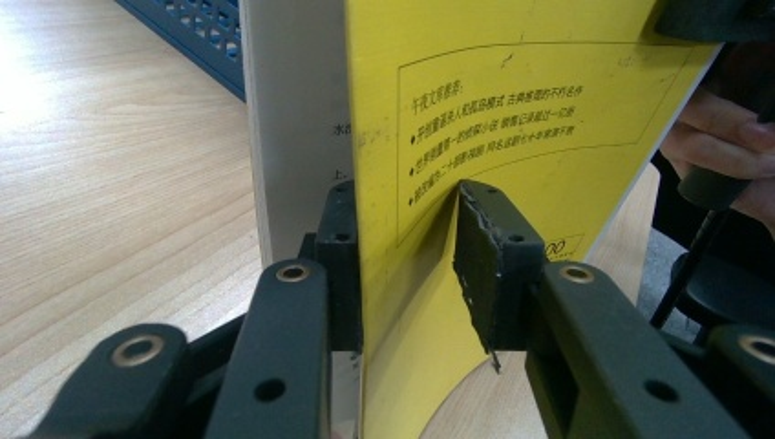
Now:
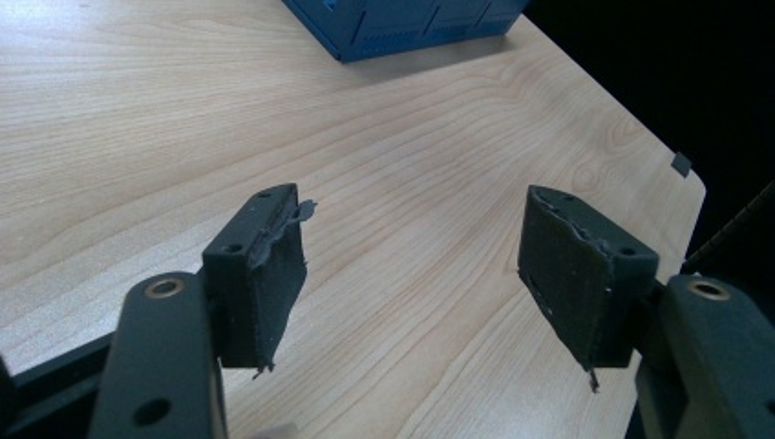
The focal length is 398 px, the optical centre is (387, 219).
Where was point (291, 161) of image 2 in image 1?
[223, 226]
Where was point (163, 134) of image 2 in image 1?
[85, 224]
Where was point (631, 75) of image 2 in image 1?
hidden
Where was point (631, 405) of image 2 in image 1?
hidden
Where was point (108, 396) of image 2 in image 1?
on the gripper
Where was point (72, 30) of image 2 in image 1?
out of view
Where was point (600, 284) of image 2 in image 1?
on the gripper
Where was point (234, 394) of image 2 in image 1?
out of view
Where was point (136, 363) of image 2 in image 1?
on the gripper
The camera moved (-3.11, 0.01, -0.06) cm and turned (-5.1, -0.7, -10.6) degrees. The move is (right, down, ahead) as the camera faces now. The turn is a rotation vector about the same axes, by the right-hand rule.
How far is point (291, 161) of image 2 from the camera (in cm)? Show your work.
In image 1: (223, 226)
Lens distortion: small
Without the rotation = (223, 226) rotated by (5.1, 0.7, 10.6) degrees = (232, 161)
Disparity in x = 232 - 291 = -59 px
Pixels from centre = 232 - 387 = -155 px
Depth = (focal length * move right - pixels from centre * move ahead) / disparity = (398 * (-3.11) - (-155) * (-0.06)) / (-59) = (-1237.78 - 9.3) / (-59) = -1247.08 / (-59) = 21.1 cm
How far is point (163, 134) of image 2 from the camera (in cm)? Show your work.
In image 1: (85, 224)
Lens distortion: small
Without the rotation = (85, 224) rotated by (5.1, 0.7, 10.6) degrees = (97, 134)
Disparity in x = 97 - 163 = -66 px
Pixels from centre = 97 - 387 = -290 px
Depth = (focal length * move right - pixels from centre * move ahead) / disparity = (398 * (-3.11) - (-290) * (-0.06)) / (-66) = (-1237.78 - 17.4) / (-66) = -1255.18 / (-66) = 19.0 cm
